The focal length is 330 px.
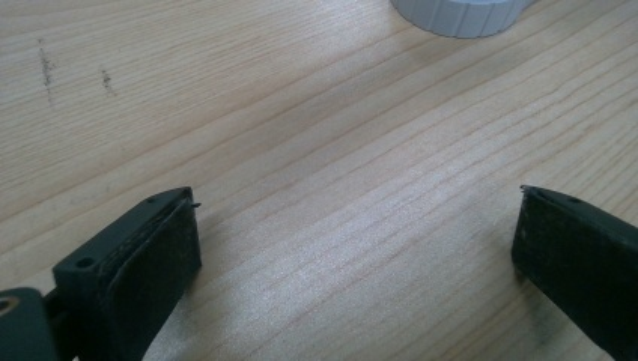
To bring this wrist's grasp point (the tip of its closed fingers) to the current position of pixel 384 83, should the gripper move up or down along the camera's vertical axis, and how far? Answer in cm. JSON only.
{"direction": "up", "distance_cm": 4.5}

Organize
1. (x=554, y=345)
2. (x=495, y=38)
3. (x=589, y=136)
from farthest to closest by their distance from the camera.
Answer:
1. (x=495, y=38)
2. (x=589, y=136)
3. (x=554, y=345)

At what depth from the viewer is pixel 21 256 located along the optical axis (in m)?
0.096

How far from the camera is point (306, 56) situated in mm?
132

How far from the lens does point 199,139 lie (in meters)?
0.114

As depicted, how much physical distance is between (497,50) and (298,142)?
9.1 centimetres

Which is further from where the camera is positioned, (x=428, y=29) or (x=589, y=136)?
(x=428, y=29)

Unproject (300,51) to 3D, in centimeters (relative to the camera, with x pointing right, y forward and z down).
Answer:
(-0.8, 13.3, -5.3)

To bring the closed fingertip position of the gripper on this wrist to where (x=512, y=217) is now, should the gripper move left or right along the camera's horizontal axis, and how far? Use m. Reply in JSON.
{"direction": "right", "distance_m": 0.050}

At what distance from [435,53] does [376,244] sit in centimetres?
8.4

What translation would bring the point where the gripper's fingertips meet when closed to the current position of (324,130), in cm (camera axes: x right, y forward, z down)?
(-0.8, 0.2, -2.5)

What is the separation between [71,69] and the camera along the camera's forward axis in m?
0.130

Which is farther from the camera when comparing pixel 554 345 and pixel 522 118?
pixel 522 118

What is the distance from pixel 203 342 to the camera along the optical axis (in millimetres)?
86

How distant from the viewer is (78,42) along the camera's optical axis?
0.450 ft

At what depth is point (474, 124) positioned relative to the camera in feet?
0.379

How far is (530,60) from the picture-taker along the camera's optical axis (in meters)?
0.129

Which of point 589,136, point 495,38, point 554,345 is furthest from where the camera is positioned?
point 495,38

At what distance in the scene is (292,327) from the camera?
3.42 inches

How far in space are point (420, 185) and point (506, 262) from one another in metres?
0.033

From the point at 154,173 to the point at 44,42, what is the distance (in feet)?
0.289

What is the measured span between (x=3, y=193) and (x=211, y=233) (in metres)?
0.072

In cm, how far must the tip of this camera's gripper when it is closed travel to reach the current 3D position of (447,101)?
5.3

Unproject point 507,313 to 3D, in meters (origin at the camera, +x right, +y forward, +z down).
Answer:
(0.051, 0.087, 0.036)

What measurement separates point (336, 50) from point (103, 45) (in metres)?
0.098

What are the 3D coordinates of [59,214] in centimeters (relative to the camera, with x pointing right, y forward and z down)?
(-8.2, 10.2, 1.1)

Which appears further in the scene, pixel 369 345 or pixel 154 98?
pixel 154 98
